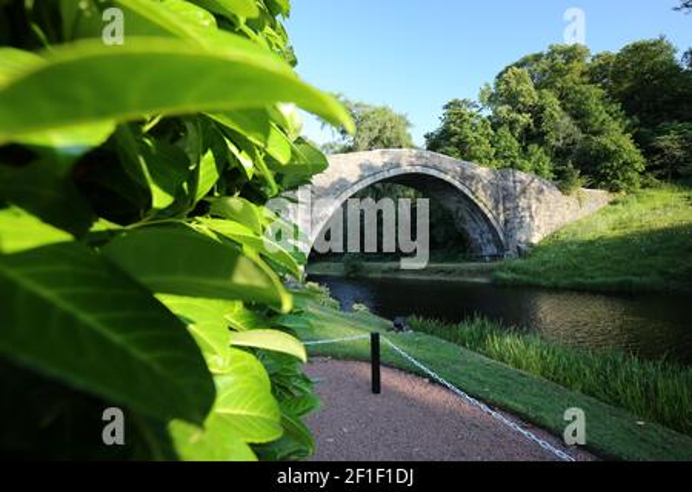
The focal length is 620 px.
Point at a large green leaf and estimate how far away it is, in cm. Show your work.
Position in the image: (196, 266)
Endpoints: (109, 243), (289, 295)
Size in pixels = √((289 − 109)² + (295 − 243)²) = 187 px
Real size ≈ 12.0 cm
Depth = focal length × real size / size in pixels = 620 × 12.0 / 187 = 39.8 cm
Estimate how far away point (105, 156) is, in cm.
41.0
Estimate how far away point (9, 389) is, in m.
0.393
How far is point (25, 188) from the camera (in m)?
0.396
